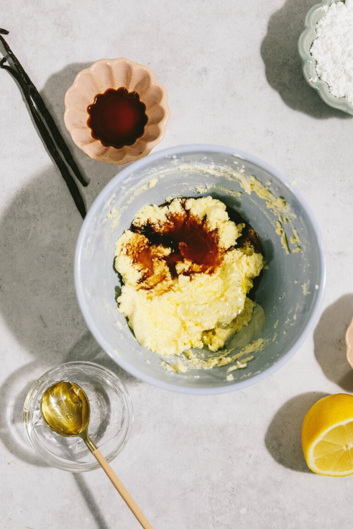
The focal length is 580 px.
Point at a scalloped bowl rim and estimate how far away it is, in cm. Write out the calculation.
Location: (139, 139)
Edge pixels: (115, 58), (119, 164)
Size in the image = sqrt((119 - 115)^2 + (164 - 58)^2) = 106 px
Physical size: about 8.7 cm
Depth = focal length * physical size / size in the image = 580 * 8.7 / 106 = 47.6 cm
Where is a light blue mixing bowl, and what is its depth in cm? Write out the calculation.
Location: (254, 204)
Edge pixels: (76, 246), (324, 270)
Size in the image = sqrt((324 - 76)^2 + (270 - 246)^2) = 249 px
Physical size: about 18.9 cm
Depth = focal length * physical size / size in the image = 580 * 18.9 / 249 = 44.0 cm
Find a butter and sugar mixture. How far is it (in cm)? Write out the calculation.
Location: (185, 275)
Edge pixels: (173, 353), (200, 198)
Size in the image = sqrt((200 - 173)^2 + (353 - 198)^2) = 157 px
Physical size: about 12.8 cm
Depth = focal length * physical size / size in the image = 580 * 12.8 / 157 = 47.3 cm
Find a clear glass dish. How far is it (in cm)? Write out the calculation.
Location: (100, 419)
Edge pixels: (40, 457), (118, 379)
Size in the image = sqrt((118 - 40)^2 + (457 - 379)^2) = 110 px
Physical size: about 9.5 cm
Depth = focal length * physical size / size in the image = 580 * 9.5 / 110 = 50.1 cm
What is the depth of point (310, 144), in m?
0.51
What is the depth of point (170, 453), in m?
0.51
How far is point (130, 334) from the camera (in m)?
0.46
